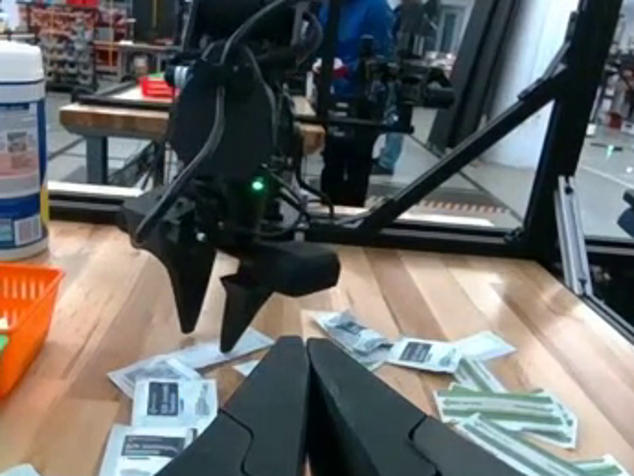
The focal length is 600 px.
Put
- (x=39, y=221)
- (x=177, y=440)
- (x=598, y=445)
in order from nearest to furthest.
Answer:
(x=177, y=440) → (x=598, y=445) → (x=39, y=221)

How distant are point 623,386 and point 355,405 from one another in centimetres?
49.2

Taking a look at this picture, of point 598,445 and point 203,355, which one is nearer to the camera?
point 598,445

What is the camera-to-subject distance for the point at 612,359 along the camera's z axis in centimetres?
54.0

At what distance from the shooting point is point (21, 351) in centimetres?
39.1

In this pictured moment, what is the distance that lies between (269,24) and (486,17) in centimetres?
315.2

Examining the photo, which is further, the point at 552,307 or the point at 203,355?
the point at 552,307

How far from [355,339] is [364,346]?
0.044ft

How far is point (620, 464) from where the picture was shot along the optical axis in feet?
1.302

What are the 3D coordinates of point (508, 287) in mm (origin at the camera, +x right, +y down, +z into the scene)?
(209, 56, 682)

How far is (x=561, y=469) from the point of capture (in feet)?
1.234

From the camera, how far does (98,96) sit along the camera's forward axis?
1.005m

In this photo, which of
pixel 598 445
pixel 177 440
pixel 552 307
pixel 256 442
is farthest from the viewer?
pixel 552 307

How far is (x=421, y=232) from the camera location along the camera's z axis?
0.781 m

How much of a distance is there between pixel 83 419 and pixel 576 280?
54.9 cm

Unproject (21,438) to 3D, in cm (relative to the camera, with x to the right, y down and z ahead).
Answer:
(-18.1, 12.2, 34.0)

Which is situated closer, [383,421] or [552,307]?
[383,421]

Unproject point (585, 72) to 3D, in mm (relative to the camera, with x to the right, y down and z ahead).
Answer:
(300, -186, 714)

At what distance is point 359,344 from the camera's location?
1.666 feet

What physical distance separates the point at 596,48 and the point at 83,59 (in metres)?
0.863

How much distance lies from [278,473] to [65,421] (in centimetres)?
35.4

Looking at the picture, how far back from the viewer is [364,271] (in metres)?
0.684

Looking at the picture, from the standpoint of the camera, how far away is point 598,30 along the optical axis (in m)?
0.700
